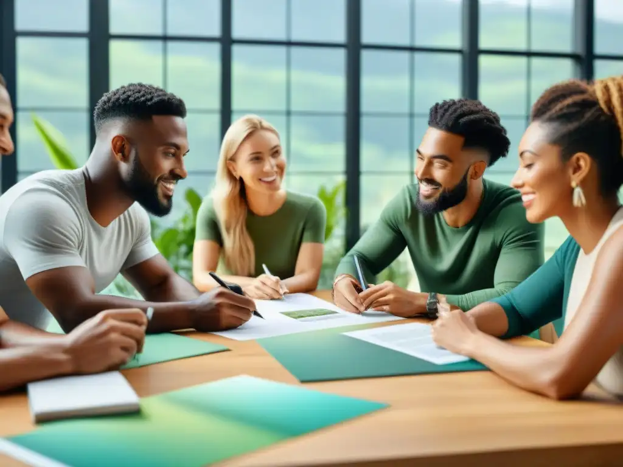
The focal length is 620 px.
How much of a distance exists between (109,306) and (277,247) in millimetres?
1191

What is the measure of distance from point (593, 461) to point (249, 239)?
6.01ft

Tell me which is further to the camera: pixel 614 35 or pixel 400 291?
pixel 614 35

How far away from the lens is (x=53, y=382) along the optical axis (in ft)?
3.51

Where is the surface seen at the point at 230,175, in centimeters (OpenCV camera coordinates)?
(-34, -25, 261)

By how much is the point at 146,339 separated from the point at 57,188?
503mm

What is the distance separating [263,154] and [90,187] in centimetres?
92

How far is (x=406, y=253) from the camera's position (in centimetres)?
530

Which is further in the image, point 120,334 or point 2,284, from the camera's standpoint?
point 2,284

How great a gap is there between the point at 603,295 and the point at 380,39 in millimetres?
8857

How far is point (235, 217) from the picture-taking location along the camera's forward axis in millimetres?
2549

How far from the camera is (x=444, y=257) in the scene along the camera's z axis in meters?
2.22

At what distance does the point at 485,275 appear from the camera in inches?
84.6

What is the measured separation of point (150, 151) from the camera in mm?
1726

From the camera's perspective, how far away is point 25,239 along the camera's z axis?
1.49 meters

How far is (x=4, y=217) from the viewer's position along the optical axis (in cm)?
158

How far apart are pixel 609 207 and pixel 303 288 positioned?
1.37 m

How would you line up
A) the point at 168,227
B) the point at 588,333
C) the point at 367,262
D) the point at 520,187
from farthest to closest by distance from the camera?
the point at 168,227, the point at 367,262, the point at 520,187, the point at 588,333

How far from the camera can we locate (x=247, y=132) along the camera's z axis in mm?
2570

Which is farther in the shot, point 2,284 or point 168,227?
point 168,227

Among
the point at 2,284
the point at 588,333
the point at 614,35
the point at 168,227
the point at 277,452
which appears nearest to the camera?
the point at 277,452

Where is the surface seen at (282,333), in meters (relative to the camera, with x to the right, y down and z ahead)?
(-0.07, 0.25, 1.56)

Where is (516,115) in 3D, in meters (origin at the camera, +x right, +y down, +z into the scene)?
(1.70, -0.98, 5.11)
